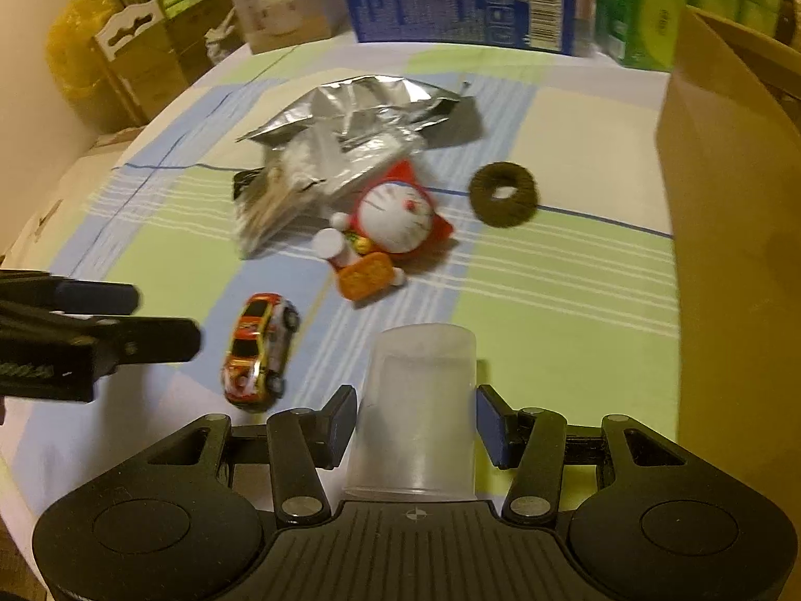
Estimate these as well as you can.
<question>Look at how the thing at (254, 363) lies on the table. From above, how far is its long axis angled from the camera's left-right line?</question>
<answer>84 deg.</answer>
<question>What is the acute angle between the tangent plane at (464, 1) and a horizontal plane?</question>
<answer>89 deg.</answer>
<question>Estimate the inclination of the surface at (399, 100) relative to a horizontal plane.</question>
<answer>39 deg.</answer>
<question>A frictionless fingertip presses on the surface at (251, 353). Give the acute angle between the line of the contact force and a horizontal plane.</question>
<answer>82 deg.</answer>
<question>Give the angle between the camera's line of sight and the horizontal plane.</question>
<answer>57 deg.</answer>
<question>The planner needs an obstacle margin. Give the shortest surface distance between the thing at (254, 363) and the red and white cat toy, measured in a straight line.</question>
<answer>3 cm.</answer>
